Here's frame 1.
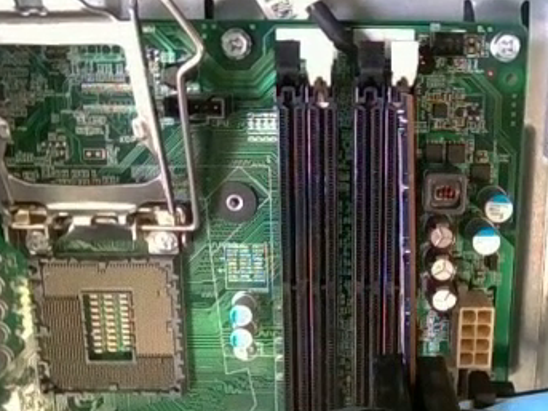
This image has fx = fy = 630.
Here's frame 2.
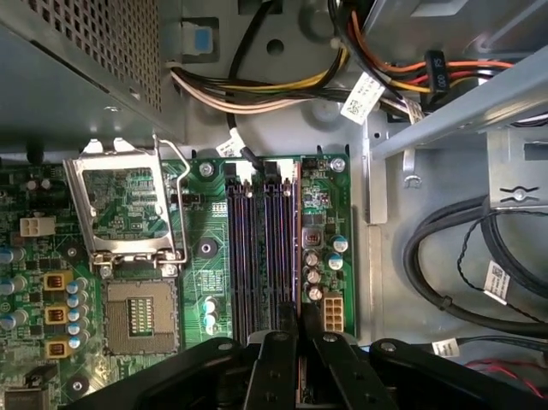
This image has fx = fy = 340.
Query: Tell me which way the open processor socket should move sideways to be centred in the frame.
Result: right
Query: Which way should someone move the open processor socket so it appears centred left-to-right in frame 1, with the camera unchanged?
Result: right
